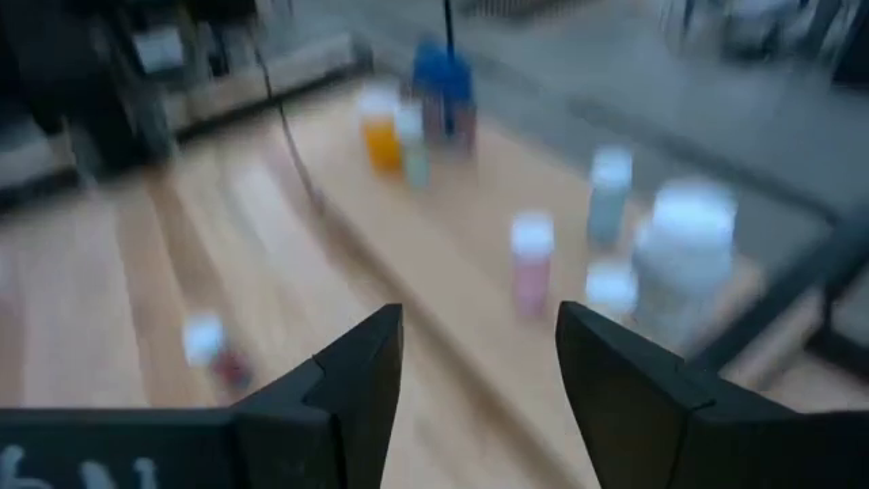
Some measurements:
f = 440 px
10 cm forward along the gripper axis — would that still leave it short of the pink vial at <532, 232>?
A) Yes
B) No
A)
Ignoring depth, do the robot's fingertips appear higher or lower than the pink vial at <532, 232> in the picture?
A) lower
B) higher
A)
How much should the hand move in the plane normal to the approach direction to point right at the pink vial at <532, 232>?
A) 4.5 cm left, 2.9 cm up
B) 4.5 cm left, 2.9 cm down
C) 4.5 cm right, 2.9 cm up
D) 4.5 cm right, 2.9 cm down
D)
